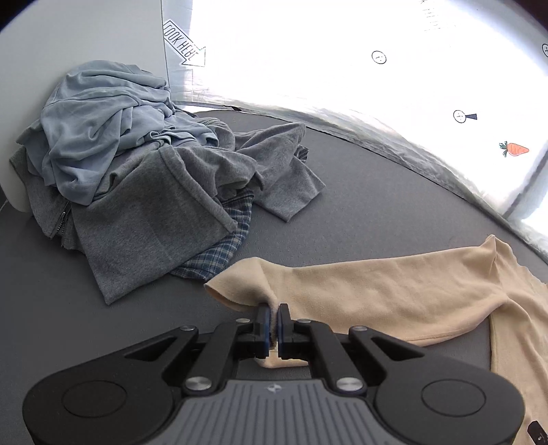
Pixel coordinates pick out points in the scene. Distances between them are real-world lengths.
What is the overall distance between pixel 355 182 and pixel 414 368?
1.164 feet

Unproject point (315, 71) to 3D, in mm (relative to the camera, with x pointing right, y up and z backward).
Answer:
(84, 359, -421)

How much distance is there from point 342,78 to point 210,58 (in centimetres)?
28.0

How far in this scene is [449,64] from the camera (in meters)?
0.28

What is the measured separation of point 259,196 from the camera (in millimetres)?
306

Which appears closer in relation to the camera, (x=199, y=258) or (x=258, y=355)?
(x=258, y=355)

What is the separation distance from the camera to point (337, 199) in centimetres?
33.9

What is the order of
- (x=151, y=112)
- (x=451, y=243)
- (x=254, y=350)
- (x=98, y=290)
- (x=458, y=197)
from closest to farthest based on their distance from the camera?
(x=254, y=350) → (x=98, y=290) → (x=151, y=112) → (x=451, y=243) → (x=458, y=197)

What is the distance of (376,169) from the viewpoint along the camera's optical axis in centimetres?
41.7

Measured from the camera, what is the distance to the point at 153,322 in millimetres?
198

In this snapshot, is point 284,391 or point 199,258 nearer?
point 284,391

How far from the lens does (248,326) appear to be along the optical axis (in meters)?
0.10

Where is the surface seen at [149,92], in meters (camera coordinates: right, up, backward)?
(-0.180, 0.227, -0.287)

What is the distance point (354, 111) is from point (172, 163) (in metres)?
0.43

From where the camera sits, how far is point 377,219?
0.33 meters

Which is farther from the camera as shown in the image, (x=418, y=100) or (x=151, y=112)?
(x=418, y=100)

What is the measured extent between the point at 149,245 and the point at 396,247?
0.28 m

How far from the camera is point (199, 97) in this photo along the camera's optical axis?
18.89 inches

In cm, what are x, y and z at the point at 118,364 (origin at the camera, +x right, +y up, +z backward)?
(-4.7, -3.5, -6.1)

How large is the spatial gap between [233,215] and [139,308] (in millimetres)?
136

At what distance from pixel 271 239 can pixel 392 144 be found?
0.37 meters

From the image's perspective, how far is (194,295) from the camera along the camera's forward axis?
22.1 centimetres

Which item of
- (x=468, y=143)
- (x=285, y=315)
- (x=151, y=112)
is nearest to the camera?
(x=285, y=315)
